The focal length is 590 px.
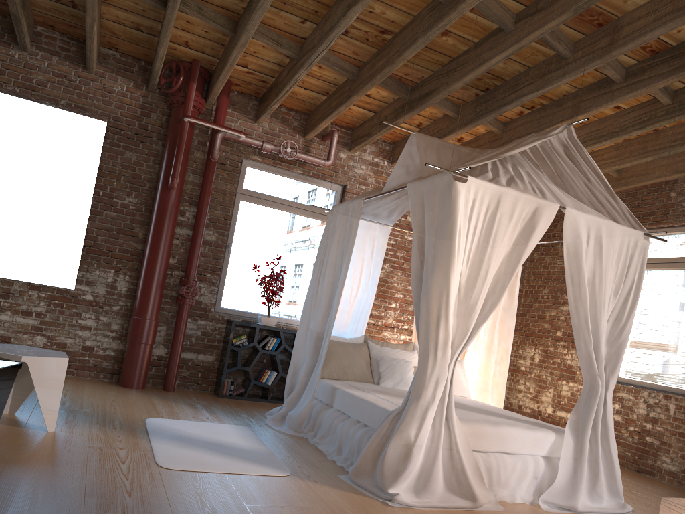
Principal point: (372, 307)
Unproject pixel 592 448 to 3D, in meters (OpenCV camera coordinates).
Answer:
(1.64, 1.04, 4.37)

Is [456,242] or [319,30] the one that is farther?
[319,30]

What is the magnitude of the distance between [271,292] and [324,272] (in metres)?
1.32

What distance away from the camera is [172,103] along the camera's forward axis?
20.1ft

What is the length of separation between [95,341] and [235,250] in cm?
177

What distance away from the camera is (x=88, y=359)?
6.10 meters

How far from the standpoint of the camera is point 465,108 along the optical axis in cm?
604

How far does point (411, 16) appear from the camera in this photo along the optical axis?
15.3ft

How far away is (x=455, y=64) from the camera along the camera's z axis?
5146 millimetres

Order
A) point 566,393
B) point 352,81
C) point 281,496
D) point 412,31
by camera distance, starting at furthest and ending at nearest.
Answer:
point 566,393 → point 352,81 → point 412,31 → point 281,496

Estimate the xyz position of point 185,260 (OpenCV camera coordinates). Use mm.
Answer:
(-2042, -519, 6462)

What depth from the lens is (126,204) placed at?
20.3 feet

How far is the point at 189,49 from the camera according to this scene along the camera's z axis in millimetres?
5793

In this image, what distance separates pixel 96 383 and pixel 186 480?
10.4ft

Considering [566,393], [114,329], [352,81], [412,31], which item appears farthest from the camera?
[566,393]

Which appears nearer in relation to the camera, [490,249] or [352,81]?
[490,249]

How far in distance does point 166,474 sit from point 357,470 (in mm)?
1189

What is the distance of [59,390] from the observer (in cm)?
386

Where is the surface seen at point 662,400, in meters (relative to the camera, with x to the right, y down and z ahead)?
(3.03, 0.96, 6.14)

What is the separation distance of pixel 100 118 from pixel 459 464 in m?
5.14

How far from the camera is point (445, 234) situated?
3790 millimetres

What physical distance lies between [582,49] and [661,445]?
396 cm

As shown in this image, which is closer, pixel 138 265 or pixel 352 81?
pixel 352 81
